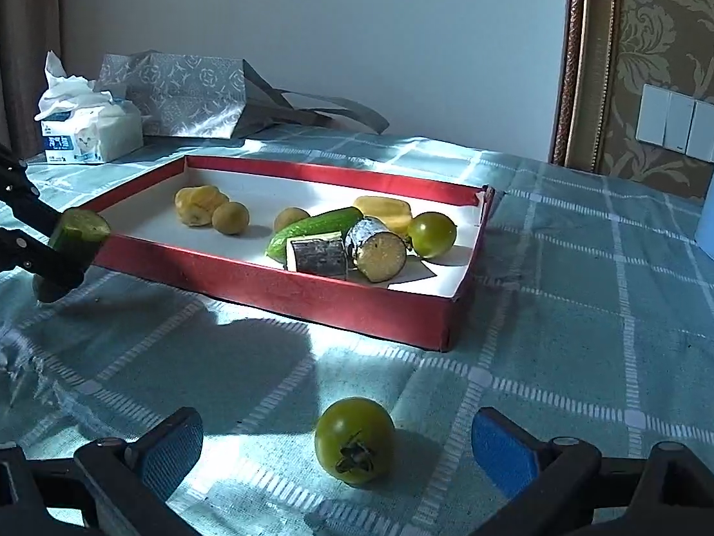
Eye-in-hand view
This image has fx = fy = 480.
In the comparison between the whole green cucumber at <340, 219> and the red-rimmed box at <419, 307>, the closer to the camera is the red-rimmed box.
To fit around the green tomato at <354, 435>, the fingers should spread 3.1 cm.
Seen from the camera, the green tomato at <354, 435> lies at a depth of 17.6 cm.
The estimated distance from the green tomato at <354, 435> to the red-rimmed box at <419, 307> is 9.4 cm.
